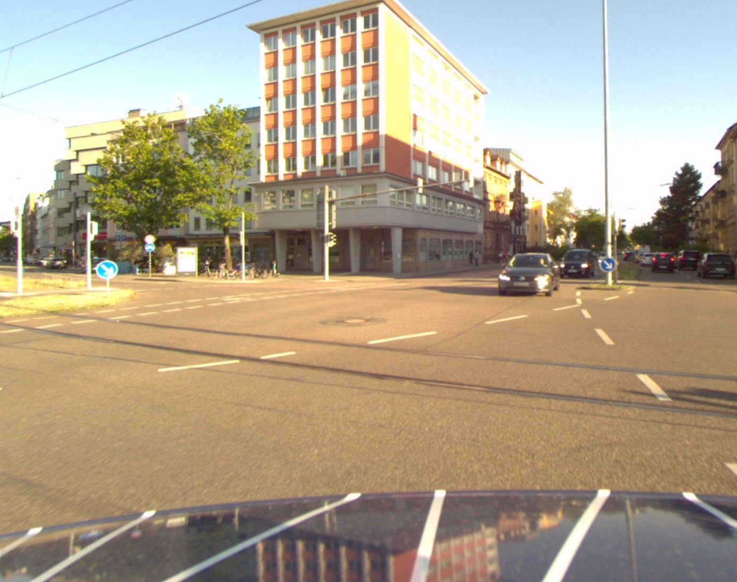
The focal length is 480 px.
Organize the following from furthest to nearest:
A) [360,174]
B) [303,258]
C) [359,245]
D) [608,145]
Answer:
[303,258]
[359,245]
[360,174]
[608,145]

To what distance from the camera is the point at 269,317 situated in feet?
42.0

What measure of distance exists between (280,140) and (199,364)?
129 ft

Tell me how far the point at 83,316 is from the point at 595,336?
13.1 metres

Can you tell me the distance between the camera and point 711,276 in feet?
90.5

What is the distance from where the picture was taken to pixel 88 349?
958 cm

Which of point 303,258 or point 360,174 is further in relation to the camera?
point 303,258

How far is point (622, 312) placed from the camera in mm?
11465

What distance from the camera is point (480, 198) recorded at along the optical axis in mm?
57408

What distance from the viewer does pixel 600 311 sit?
11.8 metres

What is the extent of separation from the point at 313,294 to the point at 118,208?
32754 millimetres

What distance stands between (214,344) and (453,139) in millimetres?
44946

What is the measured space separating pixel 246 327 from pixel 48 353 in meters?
3.45

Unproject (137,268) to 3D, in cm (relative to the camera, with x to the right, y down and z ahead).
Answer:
(-2024, -221, 4725)

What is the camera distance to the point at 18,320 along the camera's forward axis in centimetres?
1388

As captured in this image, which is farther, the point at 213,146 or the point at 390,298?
the point at 213,146

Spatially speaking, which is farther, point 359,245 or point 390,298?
point 359,245

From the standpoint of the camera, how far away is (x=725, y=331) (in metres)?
8.61

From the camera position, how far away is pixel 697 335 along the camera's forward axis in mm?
8260

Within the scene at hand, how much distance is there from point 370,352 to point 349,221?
33.0m

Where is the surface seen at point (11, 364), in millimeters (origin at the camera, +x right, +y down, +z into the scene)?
(-5265, 1050, 8358)

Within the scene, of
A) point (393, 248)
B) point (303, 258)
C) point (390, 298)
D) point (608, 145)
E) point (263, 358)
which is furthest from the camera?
point (303, 258)

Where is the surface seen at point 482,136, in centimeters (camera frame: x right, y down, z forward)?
(1489, -1990, 5965)
